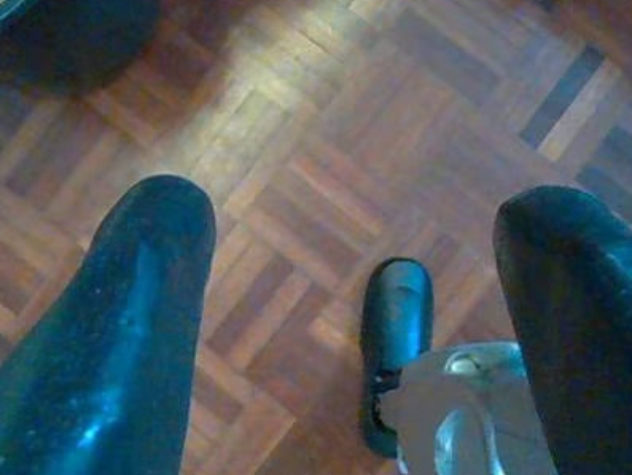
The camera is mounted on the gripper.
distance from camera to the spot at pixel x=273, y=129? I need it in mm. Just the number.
683

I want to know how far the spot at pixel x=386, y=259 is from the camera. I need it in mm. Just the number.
685

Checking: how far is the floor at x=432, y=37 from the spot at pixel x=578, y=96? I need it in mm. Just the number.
169

